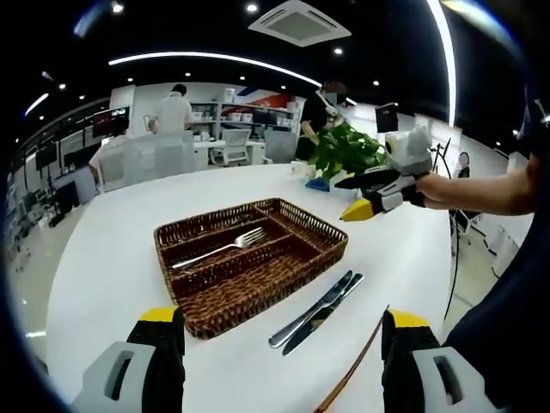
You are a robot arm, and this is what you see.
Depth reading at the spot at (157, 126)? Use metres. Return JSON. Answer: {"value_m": 1.500}
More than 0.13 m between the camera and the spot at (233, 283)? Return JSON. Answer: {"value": true}
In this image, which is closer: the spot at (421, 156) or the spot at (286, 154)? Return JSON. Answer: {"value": "spot at (421, 156)"}
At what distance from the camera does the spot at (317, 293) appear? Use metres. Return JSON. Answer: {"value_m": 0.291}
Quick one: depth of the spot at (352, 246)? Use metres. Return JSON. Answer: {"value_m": 0.436}
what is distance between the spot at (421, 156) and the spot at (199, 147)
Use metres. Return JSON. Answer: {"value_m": 2.737}
